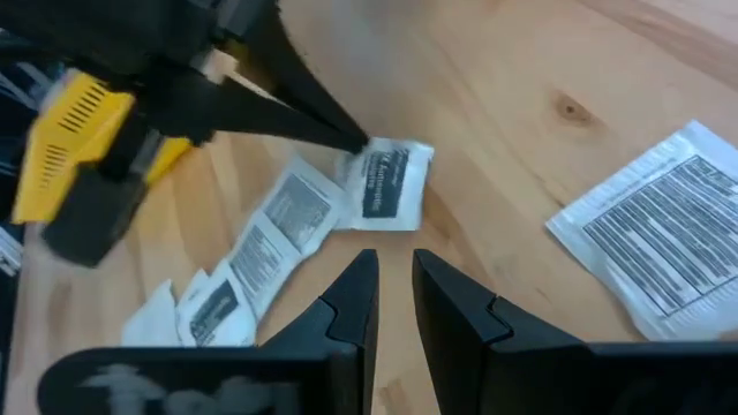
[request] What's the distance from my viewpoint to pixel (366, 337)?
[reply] 68 millimetres.
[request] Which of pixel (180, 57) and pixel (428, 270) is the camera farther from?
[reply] Pixel (180, 57).
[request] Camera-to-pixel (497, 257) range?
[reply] 142 millimetres.
